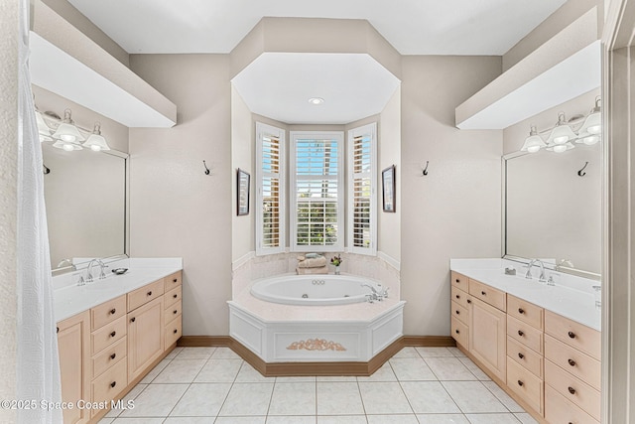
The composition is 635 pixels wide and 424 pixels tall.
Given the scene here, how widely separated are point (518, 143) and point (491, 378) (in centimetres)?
213

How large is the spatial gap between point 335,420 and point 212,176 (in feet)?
7.70

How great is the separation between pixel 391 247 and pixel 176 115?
2.66m

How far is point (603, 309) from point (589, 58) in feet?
5.33

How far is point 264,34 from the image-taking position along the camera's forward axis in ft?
7.65

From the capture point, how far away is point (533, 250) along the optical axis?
2.56 m

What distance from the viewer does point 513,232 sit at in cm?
280

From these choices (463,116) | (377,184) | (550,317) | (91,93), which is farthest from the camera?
(377,184)

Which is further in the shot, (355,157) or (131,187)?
(355,157)

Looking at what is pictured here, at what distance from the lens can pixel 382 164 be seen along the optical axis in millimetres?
3420

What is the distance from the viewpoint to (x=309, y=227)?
389 centimetres

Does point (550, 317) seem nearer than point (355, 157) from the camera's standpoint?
Yes

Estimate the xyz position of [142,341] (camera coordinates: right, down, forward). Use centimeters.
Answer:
(-141, 104, 229)

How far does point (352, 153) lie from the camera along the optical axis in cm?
381

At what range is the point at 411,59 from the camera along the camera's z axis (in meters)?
2.94

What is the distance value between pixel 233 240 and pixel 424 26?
2.69 m

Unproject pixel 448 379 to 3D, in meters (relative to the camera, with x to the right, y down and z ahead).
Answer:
(1.08, 1.38, 2.34)

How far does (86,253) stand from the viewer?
2373 millimetres

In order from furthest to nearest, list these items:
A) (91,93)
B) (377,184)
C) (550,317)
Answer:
(377,184) > (91,93) > (550,317)

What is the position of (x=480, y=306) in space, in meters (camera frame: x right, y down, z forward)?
(1.41, 0.81, 2.45)

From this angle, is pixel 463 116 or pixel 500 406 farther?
pixel 463 116

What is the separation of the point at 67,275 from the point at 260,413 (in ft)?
5.83

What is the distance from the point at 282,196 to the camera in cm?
383
